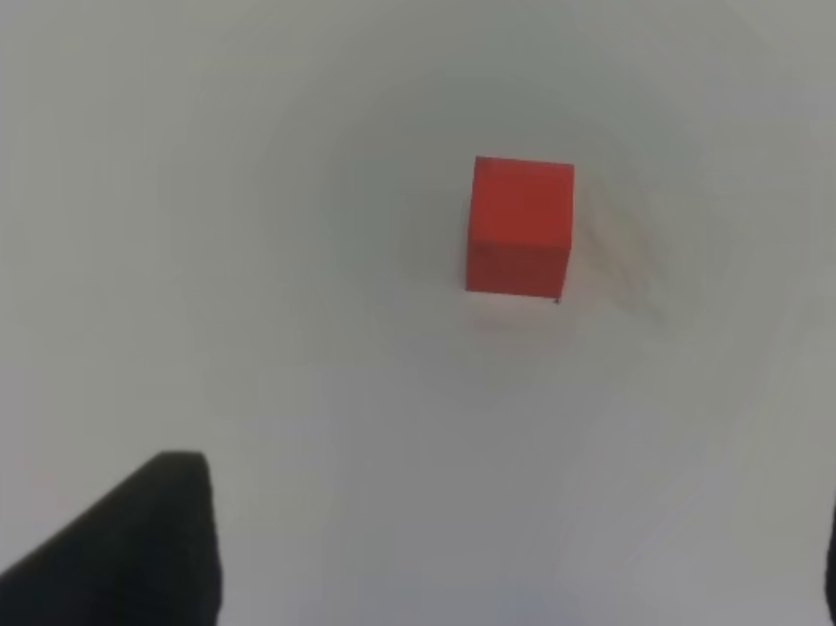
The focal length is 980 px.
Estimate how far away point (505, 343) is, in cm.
38.5
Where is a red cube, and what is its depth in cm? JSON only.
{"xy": [518, 226], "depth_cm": 35.4}
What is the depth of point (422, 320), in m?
0.39
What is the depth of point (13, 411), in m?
0.36
